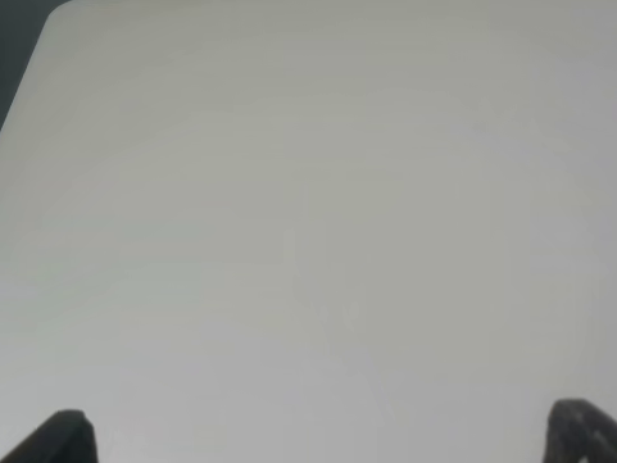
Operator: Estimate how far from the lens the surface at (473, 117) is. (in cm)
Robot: 56.3
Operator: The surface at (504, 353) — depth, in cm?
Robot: 42.9
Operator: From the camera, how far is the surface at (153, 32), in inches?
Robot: 26.0
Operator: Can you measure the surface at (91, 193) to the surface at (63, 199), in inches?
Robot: 0.8
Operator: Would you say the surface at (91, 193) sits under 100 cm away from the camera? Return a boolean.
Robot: True
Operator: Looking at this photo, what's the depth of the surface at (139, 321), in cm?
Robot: 45.7
